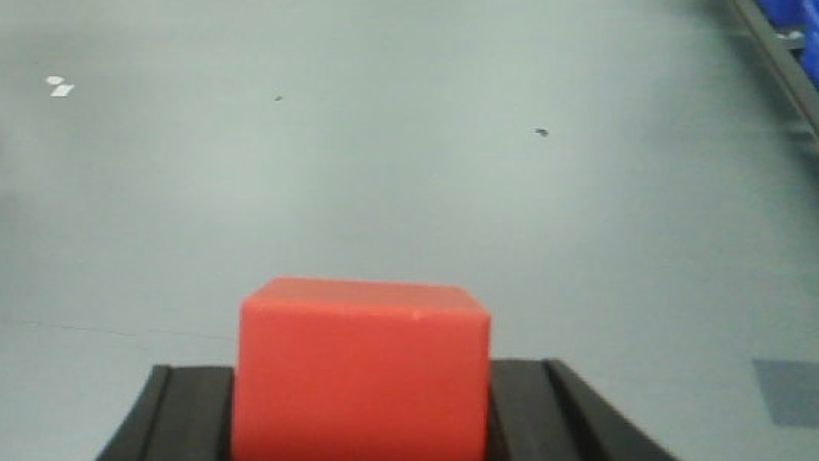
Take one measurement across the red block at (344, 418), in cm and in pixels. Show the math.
Real size ≈ 3.4 cm
Edge pixels: (234, 412), (485, 427)
Size in pixels = √((485 - 234)² + (427 - 412)²) = 251 px
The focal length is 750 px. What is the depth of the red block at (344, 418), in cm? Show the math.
Depth = focal length × real size / size in pixels = 750 × 3.4 / 251 = 10.2 cm
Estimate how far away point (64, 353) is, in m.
1.45
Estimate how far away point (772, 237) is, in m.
1.47
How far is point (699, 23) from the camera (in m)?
2.13
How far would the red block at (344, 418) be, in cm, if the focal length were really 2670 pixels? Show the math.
Depth = focal length × real size / size in pixels = 2670 × 3.4 / 251 = 36.2 cm
